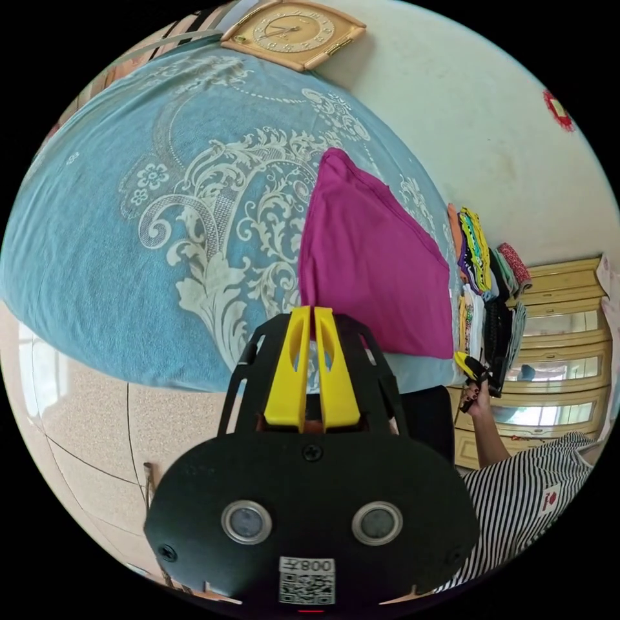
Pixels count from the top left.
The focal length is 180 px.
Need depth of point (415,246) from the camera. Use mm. roughly 474 mm
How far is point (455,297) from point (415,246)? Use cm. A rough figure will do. roughly 54 cm
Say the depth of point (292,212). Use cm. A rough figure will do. roughly 26 cm
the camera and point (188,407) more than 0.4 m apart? yep
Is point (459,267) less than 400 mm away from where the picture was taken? nope
